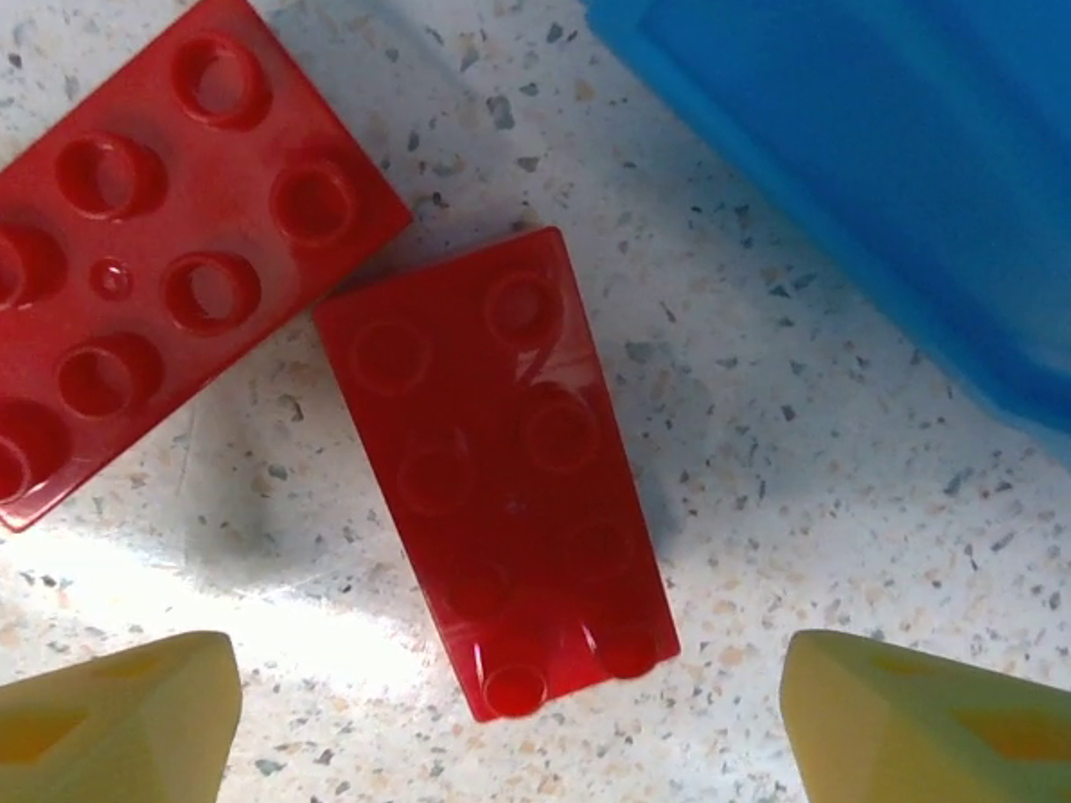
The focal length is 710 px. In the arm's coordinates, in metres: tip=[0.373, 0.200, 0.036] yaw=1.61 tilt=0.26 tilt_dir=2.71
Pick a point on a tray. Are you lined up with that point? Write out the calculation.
Tray: pixel (856, 166)
Going straight down, the gripper lands at: (506, 654)
Error right in the picture ≈ 0.032 m
Error up in the picture ≈ 0.061 m
Picture right, in the arm's axes = (cos(yaw), sin(yaw)) = (cos(1.61), sin(1.61)) = (-0.039, 0.999)
Picture up, in the arm's axes = (-sin(yaw), cos(yaw)) = (-0.999, -0.039)
Move = error right × picture right + error up × picture up = 0.032 × (-0.039, 0.999) + 0.061 × (-0.999, -0.039) = (-0.062, 0.030) m
Goal = tip + move = (0.373, 0.200) + (-0.062, 0.030) = (0.311, 0.230) m
Distance to move = √((-0.062)² + 0.030²) = 0.069 m
Lined up (within 0.02 m)? 0.069 ≥ 0.02, so no
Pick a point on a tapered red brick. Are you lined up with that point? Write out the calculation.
Tapered red brick: pixel (496, 471)
Going straight down, the gripper lands at: (506, 654)
Error right in the picture ≈ -0.001 m
Error up in the picture ≈ 0.026 m
Picture right, in the arm's axes = (cos(yaw), sin(yaw)) = (cos(1.61), sin(1.61)) = (-0.039, 0.999)
Picture up, in the arm's axes = (-sin(yaw), cos(yaw)) = (-0.999, -0.039)
Move = error right × picture right + error up × picture up = -0.001 × (-0.039, 0.999) + 0.026 × (-0.999, -0.039) = (-0.026, -0.002) m
Goal = tip + move = (0.373, 0.200) + (-0.026, -0.002) = (0.347, 0.198) m
Distance to move = √((-0.026)² + (-0.002)²) = 0.026 m
Lined up (within 0.02 m)? 0.026 ≥ 0.02, so no
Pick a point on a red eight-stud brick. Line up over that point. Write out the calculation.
Red eight-stud brick: pixel (121, 255)
Going straight down, the gripper lands at: (506, 654)
Error right in the picture ≈ -0.043 m
Error up in the picture ≈ 0.054 m
Picture right, in the arm's axes = (cos(yaw), sin(yaw)) = (cos(1.61), sin(1.61)) = (-0.039, 0.999)
Picture up, in the arm's axes = (-sin(yaw), cos(yaw)) = (-0.999, -0.039)
Move = error right × picture right + error up × picture up = -0.043 × (-0.039, 0.999) + 0.054 × (-0.999, -0.039) = (-0.052, -0.045) m
Goal = tip + move = (0.373, 0.200) + (-0.052, -0.045) = (0.321, 0.155) m
Distance to move = √((-0.052)² + (-0.045)²) = 0.069 m
Lined up before the move (within 0.02 m)? 0.069 ≥ 0.02, so no
